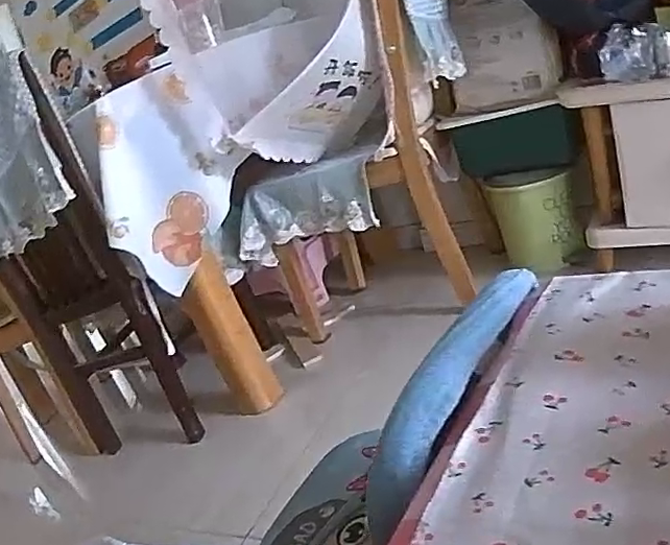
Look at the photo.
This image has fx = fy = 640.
- Estimate the camera's range to the point at column 37, row 493.
A) 3.39 meters
B) 0.75 meters
C) 1.59 meters
- C) 1.59 meters
- Is it more than 3 meters from the camera to the point at column 545, row 198?
A) No
B) Yes
- A) No
- What's the distance to the point at column 192, row 146 from the camera position?
A) 2.64 meters
B) 1.21 meters
- B) 1.21 meters
- For this image, determine the depth of the point at column 39, row 90.
A) 4.69 meters
B) 1.07 meters
C) 9.79 meters
D) 2.24 meters
- B) 1.07 meters
- Let me know whether the point at column 130, row 298 is farther from the camera than 1 meter.
A) No
B) Yes
- B) Yes
- Estimate how far from the lens the point at column 499, row 182 is.
A) 0.84 meters
B) 1.47 meters
- B) 1.47 meters
- depth from camera for the point at column 27, row 115
A) 1.75 meters
B) 1.06 meters
- B) 1.06 meters
